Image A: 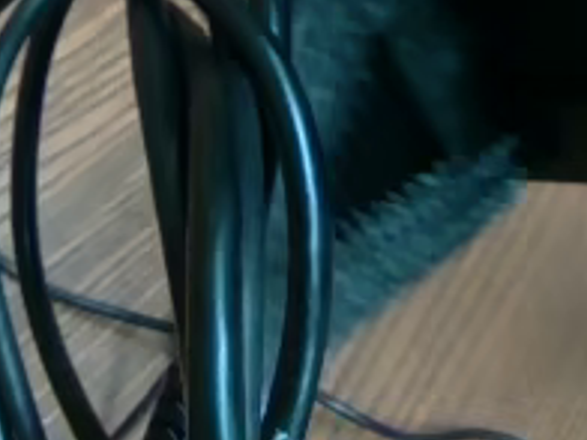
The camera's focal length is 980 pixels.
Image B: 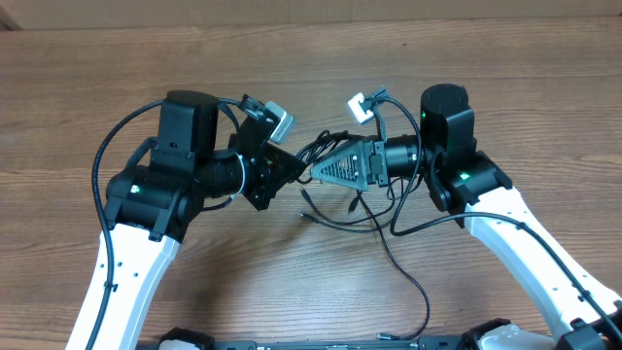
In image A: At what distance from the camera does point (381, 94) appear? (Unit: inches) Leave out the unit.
5.8

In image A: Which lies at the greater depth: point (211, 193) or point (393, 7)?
point (393, 7)

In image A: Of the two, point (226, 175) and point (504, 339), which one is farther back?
point (504, 339)

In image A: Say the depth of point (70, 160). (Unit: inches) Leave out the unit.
16.6

